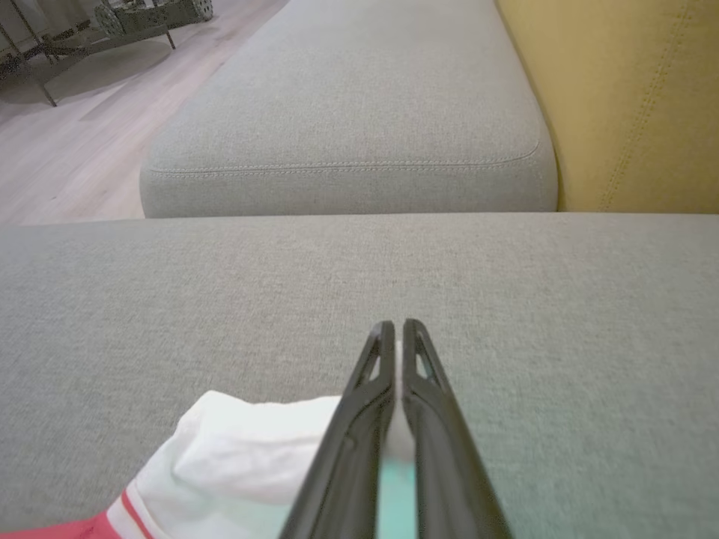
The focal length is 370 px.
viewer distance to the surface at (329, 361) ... 22 cm
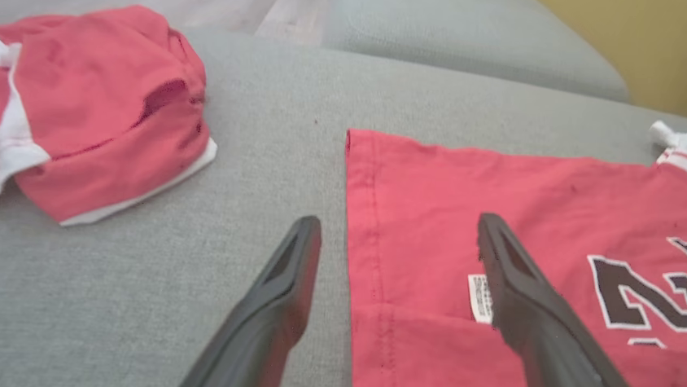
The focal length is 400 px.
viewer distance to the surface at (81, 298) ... 19 cm
